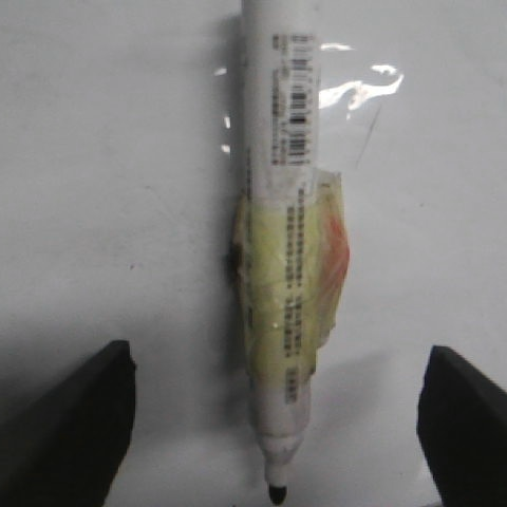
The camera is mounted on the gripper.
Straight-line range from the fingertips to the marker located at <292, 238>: 3.3 centimeters.
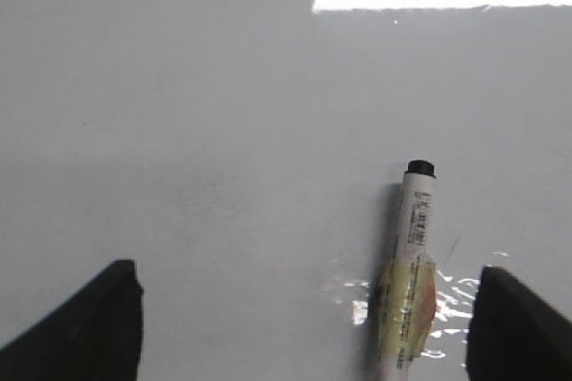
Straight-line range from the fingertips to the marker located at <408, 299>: 17.7 centimeters.
